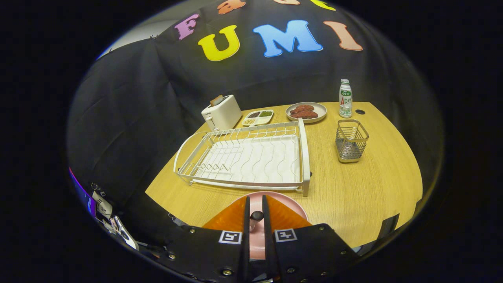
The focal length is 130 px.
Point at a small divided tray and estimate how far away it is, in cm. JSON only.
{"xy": [258, 117], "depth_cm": 64.2}
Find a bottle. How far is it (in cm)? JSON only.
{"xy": [346, 98], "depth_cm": 38.9}
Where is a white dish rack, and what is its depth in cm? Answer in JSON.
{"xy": [303, 157], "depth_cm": 22.0}
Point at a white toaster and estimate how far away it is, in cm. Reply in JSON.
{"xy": [221, 112], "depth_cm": 55.7}
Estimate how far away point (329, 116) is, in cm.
49.7
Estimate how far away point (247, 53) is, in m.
0.547
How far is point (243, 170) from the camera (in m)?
0.380
